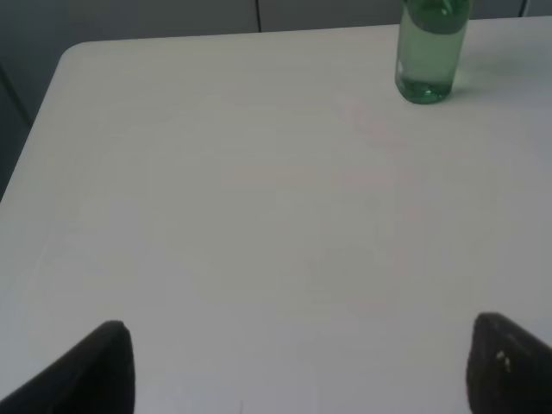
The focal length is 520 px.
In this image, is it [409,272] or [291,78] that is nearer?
[409,272]

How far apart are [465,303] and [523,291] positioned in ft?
0.16

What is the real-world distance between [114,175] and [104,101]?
109 millimetres

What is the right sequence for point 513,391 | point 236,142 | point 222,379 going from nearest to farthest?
point 513,391 < point 222,379 < point 236,142

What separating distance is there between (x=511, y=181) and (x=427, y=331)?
177 mm

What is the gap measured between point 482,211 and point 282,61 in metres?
0.28

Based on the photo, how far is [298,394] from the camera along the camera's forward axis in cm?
35.8

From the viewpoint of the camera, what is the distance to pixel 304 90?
0.56 metres

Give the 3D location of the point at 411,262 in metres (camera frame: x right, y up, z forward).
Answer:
(0.106, -0.042, 0.423)

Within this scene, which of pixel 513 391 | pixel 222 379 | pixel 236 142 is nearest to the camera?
pixel 513 391

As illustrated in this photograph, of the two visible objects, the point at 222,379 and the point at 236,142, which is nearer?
the point at 222,379

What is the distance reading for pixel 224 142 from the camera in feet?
1.68

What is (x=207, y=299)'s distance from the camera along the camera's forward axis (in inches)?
15.91

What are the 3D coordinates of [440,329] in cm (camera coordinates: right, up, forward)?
(11.7, -8.7, 38.6)

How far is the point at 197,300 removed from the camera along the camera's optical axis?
0.40 meters

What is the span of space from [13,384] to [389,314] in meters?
0.27

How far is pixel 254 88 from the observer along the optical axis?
22.13 inches

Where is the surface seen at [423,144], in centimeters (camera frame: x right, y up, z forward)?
(13.8, 6.3, 50.7)

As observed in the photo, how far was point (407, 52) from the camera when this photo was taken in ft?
1.69

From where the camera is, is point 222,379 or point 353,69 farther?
point 353,69

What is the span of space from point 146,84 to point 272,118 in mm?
147

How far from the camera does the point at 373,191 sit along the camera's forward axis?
1.545 feet

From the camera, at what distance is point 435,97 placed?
0.54 metres
